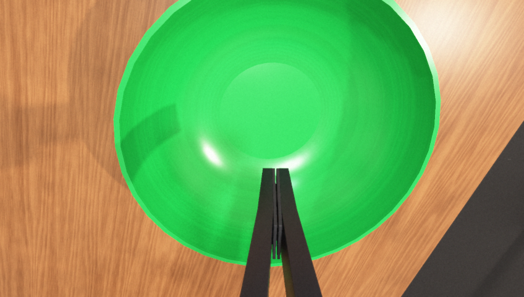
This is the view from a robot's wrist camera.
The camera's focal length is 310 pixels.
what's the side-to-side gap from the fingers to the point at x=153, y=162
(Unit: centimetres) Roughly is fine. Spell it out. Left by eight centimetres.
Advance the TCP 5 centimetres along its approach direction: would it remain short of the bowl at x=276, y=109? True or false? True.
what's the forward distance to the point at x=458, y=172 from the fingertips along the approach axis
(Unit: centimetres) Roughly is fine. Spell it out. Eleven centimetres.
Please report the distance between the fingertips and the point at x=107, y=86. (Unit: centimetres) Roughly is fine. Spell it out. Fifteen centimetres.
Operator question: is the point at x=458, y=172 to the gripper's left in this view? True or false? False.
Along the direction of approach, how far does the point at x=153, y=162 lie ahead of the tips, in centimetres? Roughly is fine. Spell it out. Five centimetres.
